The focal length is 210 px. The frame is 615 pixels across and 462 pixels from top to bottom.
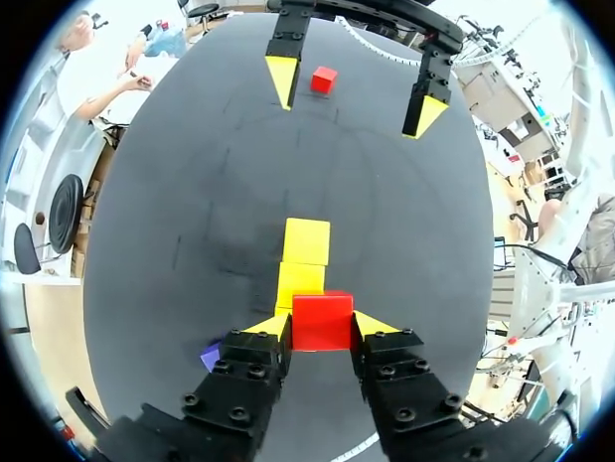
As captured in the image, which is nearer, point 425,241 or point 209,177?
point 209,177

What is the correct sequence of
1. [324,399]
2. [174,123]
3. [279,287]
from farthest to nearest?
1. [174,123]
2. [324,399]
3. [279,287]

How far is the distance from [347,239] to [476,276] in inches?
9.61

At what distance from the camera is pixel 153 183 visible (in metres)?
0.218

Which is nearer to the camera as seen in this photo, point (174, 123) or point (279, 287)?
point (279, 287)

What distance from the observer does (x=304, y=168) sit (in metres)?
0.249

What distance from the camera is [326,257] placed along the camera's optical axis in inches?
5.65

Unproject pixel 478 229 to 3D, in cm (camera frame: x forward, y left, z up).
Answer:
(27.7, -29.8, 0.5)

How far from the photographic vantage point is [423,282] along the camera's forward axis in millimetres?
243

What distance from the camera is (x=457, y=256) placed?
25.9 cm

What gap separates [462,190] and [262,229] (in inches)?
12.95

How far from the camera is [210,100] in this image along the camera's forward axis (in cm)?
25.1

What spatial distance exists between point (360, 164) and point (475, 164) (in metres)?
0.277

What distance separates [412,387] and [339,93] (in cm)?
36.1

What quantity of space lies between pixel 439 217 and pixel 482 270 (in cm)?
13.8

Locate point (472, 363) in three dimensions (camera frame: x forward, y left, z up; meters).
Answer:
(0.229, -0.292, -0.238)

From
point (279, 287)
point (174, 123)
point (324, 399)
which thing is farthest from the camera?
point (174, 123)

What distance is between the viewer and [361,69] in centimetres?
30.8

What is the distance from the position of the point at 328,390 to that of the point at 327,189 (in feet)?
0.822

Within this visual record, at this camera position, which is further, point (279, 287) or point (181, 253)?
point (181, 253)

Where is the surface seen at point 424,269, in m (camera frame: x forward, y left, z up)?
(0.247, -0.157, -0.052)

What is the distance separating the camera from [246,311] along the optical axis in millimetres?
210

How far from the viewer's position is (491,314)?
460mm
